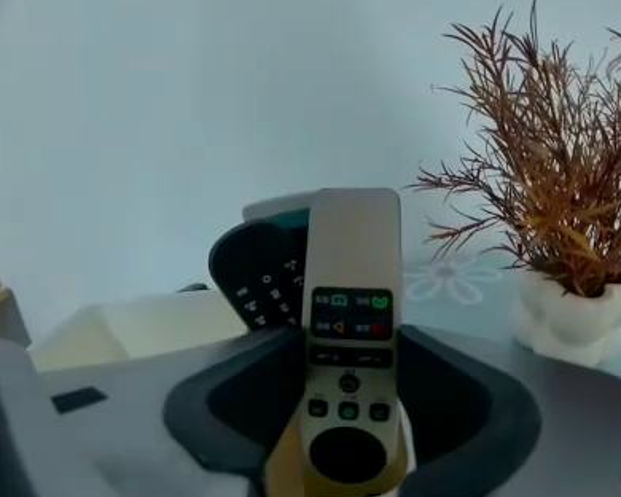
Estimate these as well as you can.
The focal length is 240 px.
<question>Could you estimate how far the remote at x=347, y=268 is from the camera in centimeters?</question>
<answer>10.1 centimetres.</answer>
<question>From the viewpoint of this shot, is the surface at x=395, y=160 under 70 centimetres away? Reply YES or NO.</question>
<answer>YES.</answer>
<question>Please tell me the depth of the surface at x=198, y=168 as seen from the camera. (in centimeters)</question>
<answer>38.1 centimetres.</answer>
<question>which one closer to camera, the surface at x=496, y=324 or the surface at x=325, y=263?</question>
<answer>The surface at x=325, y=263.</answer>
<question>Distance of the surface at x=249, y=2 from the lens in centimeters?</question>
<answer>26.3 centimetres.</answer>
<question>Looking at this photo, what's the depth of the surface at x=384, y=179 in centimeters?</question>
<answer>33.4 centimetres.</answer>
<question>Using depth, how far is the surface at x=496, y=324 from the remote at x=347, y=268 in centimeters?</question>
<answer>21.0 centimetres.</answer>
